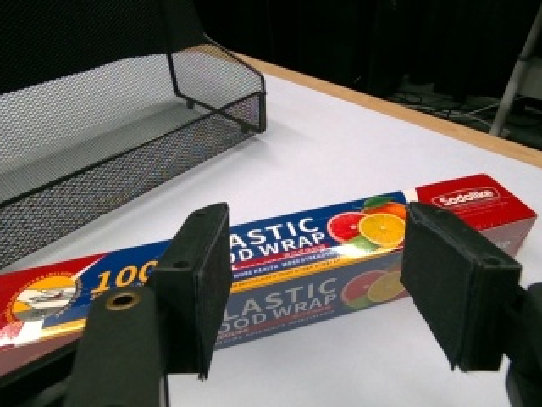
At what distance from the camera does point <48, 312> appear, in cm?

Point <48, 312> sits about 19.4 centimetres away.

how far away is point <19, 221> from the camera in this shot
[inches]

Depth: 10.7 inches.

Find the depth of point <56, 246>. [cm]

Estimated at 30.8 centimetres.

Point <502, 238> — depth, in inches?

It's roughly 9.4 inches from the lens.

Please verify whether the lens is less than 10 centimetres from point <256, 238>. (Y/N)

N

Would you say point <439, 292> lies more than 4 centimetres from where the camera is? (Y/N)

Y

